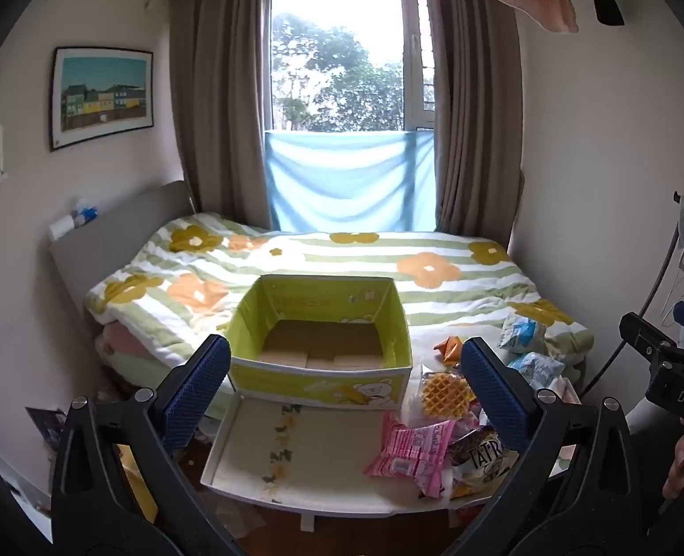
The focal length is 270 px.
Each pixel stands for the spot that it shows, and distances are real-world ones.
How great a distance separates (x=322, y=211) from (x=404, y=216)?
55.1 cm

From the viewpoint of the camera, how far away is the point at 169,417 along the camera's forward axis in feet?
0.214

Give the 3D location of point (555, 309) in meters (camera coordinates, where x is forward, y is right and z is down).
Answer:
(0.794, 0.802, 0.136)

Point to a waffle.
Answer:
(448,394)

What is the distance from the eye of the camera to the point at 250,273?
47.64 inches

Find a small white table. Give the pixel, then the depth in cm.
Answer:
[258, 458], 35.6 cm

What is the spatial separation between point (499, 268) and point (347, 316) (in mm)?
909

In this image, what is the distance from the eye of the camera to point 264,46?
3.765 feet

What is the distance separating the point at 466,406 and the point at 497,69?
64.22 inches

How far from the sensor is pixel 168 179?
143.0cm

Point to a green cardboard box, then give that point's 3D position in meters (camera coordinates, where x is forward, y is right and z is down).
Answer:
(320, 379), at (0.382, -0.031, 0.149)

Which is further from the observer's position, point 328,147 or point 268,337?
point 328,147

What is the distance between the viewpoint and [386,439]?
1.178 feet

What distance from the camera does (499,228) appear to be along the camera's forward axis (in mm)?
1462

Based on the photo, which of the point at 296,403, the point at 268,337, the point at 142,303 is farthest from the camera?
the point at 142,303

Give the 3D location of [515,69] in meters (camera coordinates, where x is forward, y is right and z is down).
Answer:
(0.947, 0.975, -1.146)

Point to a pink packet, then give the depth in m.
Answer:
(411, 454), 0.315 m

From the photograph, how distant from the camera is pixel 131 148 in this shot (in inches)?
41.84

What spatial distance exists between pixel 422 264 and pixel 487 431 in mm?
997

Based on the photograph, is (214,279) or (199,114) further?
(199,114)

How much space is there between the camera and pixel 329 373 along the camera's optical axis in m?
0.373
